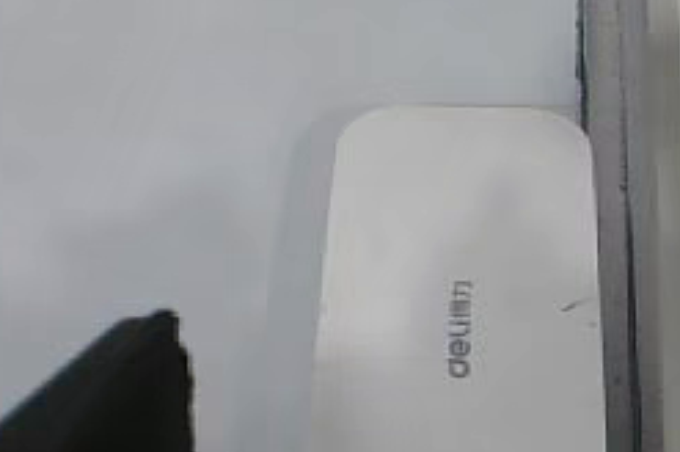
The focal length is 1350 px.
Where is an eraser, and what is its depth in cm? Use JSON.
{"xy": [455, 392], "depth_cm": 27.5}
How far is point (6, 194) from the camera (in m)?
0.336
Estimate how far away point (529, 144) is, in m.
0.318
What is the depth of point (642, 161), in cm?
35.2
